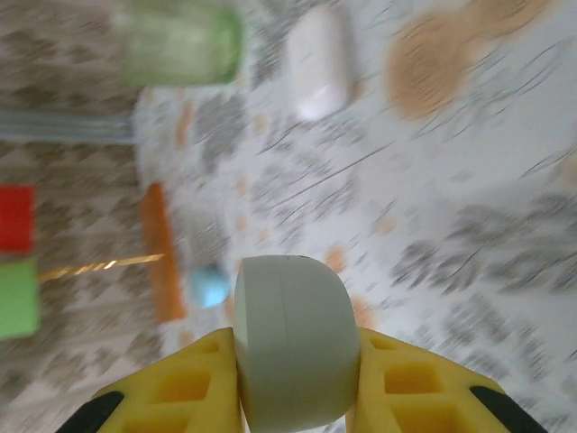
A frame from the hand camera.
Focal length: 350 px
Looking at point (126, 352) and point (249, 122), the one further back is point (126, 352).
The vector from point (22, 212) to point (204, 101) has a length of 24.4 cm.
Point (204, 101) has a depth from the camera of 38.1 cm.
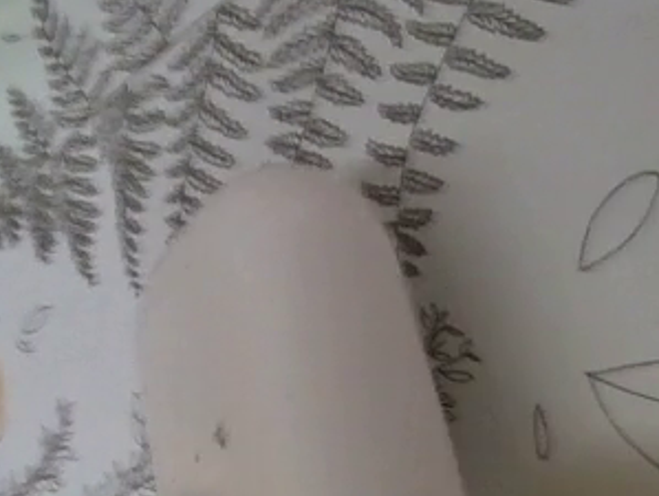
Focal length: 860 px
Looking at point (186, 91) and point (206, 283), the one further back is point (186, 91).
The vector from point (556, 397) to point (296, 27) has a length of 6.2 cm.
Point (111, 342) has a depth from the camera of 14.5 cm.
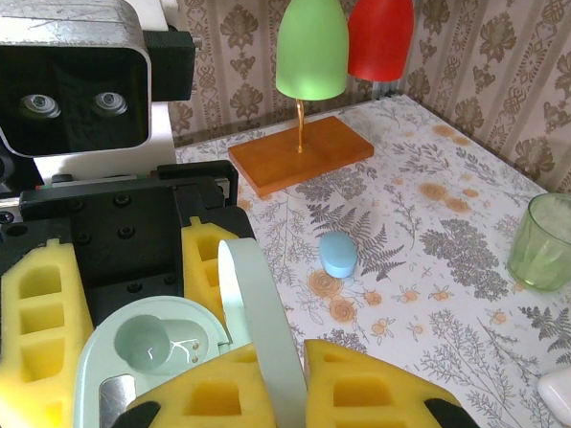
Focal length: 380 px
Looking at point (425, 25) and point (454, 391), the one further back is point (425, 25).
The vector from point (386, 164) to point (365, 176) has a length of 5.1 cm.
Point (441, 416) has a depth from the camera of 5.8 cm.
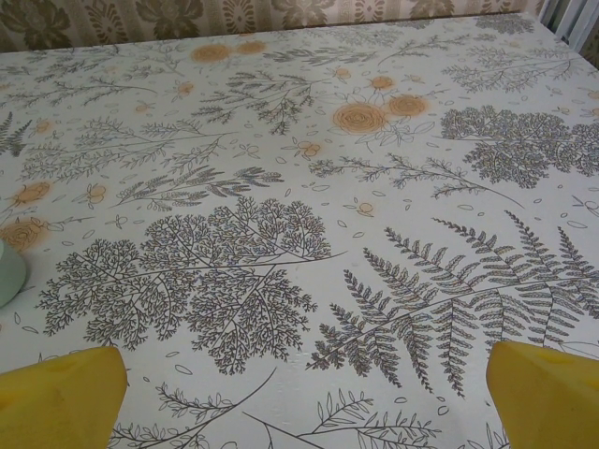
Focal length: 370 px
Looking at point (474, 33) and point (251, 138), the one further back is point (474, 33).
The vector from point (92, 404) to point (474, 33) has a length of 43.0 cm.
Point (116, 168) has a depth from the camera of 25.5 cm.
